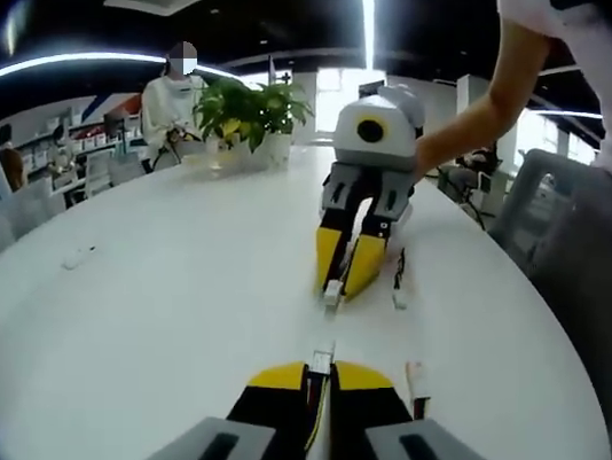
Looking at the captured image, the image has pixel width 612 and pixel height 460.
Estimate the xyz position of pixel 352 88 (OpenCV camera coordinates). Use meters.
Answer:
(0.962, -3.164, 4.667)

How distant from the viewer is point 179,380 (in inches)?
4.33

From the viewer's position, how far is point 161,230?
322 mm

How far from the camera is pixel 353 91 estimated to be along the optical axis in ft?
15.341

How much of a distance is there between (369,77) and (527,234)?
5529 millimetres

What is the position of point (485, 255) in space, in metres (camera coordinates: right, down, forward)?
(0.229, 0.028, 0.247)

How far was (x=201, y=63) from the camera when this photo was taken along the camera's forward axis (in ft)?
14.519

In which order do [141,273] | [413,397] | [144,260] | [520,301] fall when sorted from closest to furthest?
1. [413,397]
2. [520,301]
3. [141,273]
4. [144,260]

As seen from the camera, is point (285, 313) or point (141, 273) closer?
point (285, 313)

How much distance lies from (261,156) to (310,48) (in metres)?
5.159

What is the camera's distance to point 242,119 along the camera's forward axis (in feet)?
2.017

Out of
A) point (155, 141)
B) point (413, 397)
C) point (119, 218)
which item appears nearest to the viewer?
point (413, 397)

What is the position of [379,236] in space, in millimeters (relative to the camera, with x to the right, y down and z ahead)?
(58, 5, 186)

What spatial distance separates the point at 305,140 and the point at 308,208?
4928mm

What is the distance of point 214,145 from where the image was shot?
694 millimetres

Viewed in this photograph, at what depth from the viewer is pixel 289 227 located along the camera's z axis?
320mm

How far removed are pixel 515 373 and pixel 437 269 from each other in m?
0.139

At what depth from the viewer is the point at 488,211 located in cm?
275.9

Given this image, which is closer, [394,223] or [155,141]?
[394,223]

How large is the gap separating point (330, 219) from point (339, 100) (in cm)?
547.7

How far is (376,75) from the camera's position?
4.407 m

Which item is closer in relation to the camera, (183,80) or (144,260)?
(144,260)

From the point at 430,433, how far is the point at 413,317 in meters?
0.127
